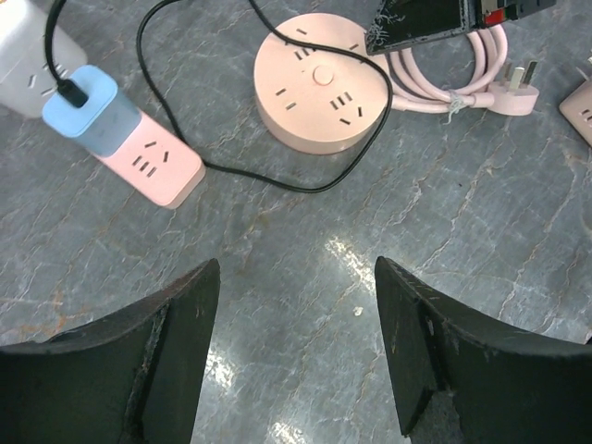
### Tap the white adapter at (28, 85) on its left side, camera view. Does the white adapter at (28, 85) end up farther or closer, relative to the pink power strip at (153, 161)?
Closer.

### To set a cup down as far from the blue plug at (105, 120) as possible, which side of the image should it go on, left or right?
Right.

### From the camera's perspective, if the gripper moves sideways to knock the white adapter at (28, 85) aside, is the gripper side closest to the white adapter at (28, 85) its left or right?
Left.

